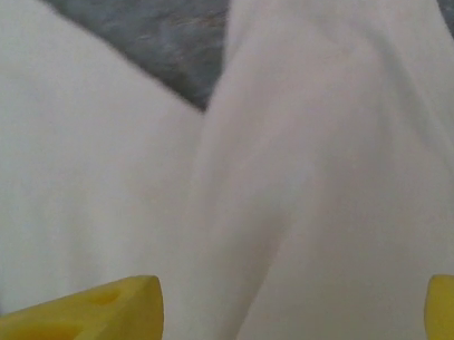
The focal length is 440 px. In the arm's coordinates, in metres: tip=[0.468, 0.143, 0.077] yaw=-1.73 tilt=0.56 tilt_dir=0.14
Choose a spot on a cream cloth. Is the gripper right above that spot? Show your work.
Cream cloth: at (293, 215)
Going straight down, the gripper lands at: (321, 251)
Gap right in the picture ≈ -0.009 m
Gap up in the picture ≈ 0.012 m
Picture right, in the arm's axes = (cos(yaw), sin(yaw)) = (cos(-1.73), sin(-1.73)) = (-0.159, -0.987)
Picture up, in the arm's axes = (-sin(yaw), cos(yaw)) = (0.987, -0.159)
Move = gap right × picture right + gap up × picture up = -0.009 × (-0.159, -0.987) + 0.012 × (0.987, -0.159) = (0.013, 0.007) m
New position = tip + move = (0.468, 0.143) + (0.013, 0.007) = (0.481, 0.150) m
Distance to move = √(0.013² + 0.007²) = 0.015 m
Lined up (within 0.02 m)? 0.015 < 0.02, so yes
